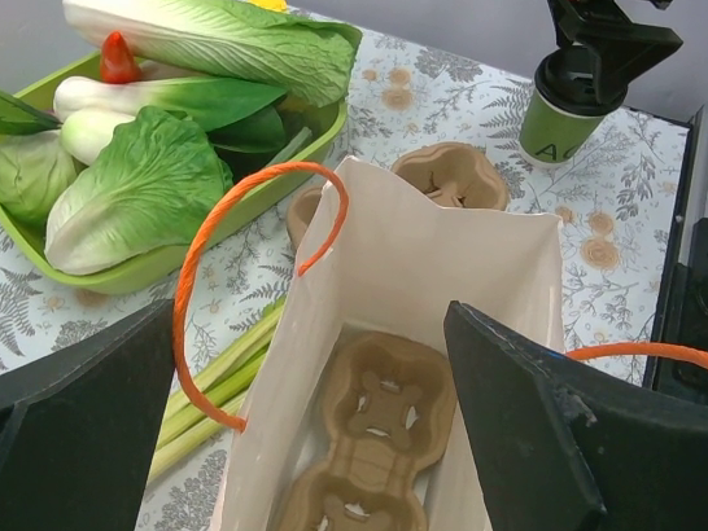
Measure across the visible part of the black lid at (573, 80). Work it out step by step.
Real size: about 8.4 cm
Endpoints: (547, 56), (607, 113)
Apparent size = sqrt((607 - 547)^2 + (113 - 56)^2) = 83 px
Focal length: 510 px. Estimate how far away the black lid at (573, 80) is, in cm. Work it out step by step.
Depth = focal length * real size / apparent size = 510 * 8.4 / 83 = 51.6 cm
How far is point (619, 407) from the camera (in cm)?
7.1
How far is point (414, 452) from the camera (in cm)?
41.6
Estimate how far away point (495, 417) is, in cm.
11.0
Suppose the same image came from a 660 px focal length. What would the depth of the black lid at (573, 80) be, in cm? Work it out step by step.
Depth = focal length * real size / apparent size = 660 * 8.4 / 83 = 66.8 cm
